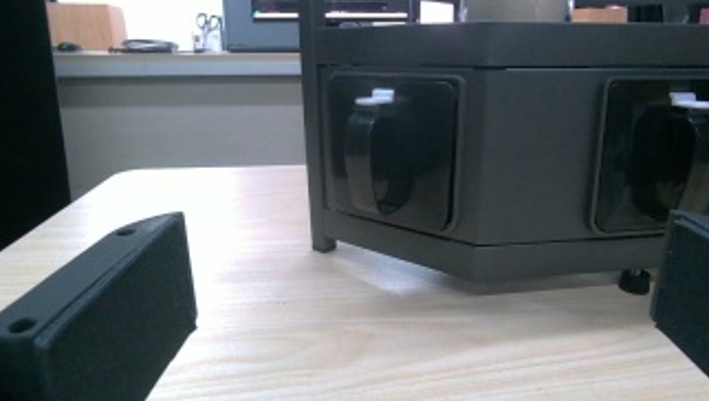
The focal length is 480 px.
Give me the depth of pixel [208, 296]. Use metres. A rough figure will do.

0.23 m.

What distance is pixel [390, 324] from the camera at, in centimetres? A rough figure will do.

20 cm.

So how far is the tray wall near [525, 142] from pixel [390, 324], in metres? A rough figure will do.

0.10 m.

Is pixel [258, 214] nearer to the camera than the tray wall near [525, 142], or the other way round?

The tray wall near [525, 142].

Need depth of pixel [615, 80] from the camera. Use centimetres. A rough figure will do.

19 cm.

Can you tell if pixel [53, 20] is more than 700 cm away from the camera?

No.

